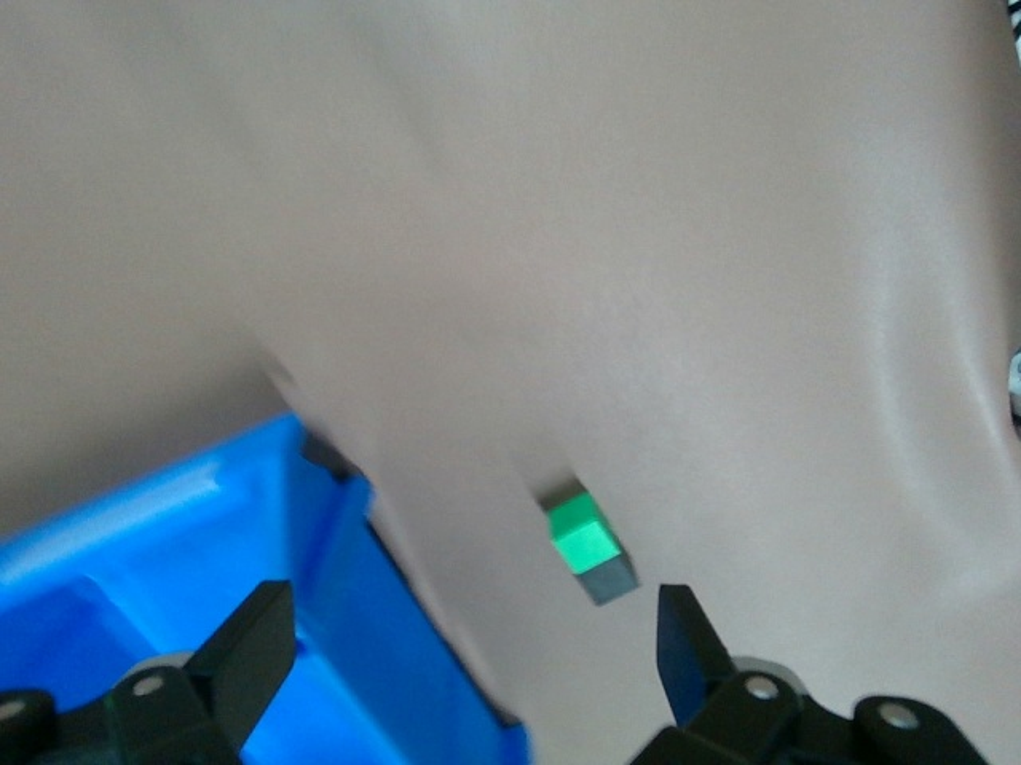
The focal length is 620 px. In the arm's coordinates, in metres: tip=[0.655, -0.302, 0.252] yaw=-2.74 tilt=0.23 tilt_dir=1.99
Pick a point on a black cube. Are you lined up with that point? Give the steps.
Black cube: pixel (608, 579)
Where the gripper would land: (496, 371)
Offset right in the image ≈ 0.073 m
Offset up in the image ≈ -0.150 m
Image right, in the arm's axes = (cos(yaw), sin(yaw)) = (cos(-2.74), sin(-2.74)) = (-0.920, -0.391)
Image up, in the arm's axes = (-sin(yaw), cos(yaw)) = (0.391, -0.920)
Move = offset right × image right + offset up × image up = 0.073 × (-0.920, -0.391) + (-0.150) × (0.391, -0.920) = (-0.126, 0.109) m
Target = tip + move = (0.655, -0.302) + (-0.126, 0.109) = (0.529, -0.193) m
Distance to move = √((-0.126)² + 0.109²) = 0.167 m
Lined up (within 0.02 m)? 0.167 ≥ 0.02, so no
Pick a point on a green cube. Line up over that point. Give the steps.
Green cube: pixel (579, 534)
Where the gripper would land: (496, 371)
Offset right in the image ≈ 0.051 m
Offset up in the image ≈ -0.104 m
Image right, in the arm's axes = (cos(yaw), sin(yaw)) = (cos(-2.74), sin(-2.74)) = (-0.920, -0.391)
Image up, in the arm's axes = (-sin(yaw), cos(yaw)) = (0.391, -0.920)
Move = offset right × image right + offset up × image up = 0.051 × (-0.920, -0.391) + (-0.104) × (0.391, -0.920) = (-0.088, 0.076) m
Target = tip + move = (0.655, -0.302) + (-0.088, 0.076) = (0.567, -0.226) m
Distance to move = √((-0.088)² + 0.076²) = 0.116 m
Lined up to begin with (within 0.02 m)? 0.116 ≥ 0.02, so no
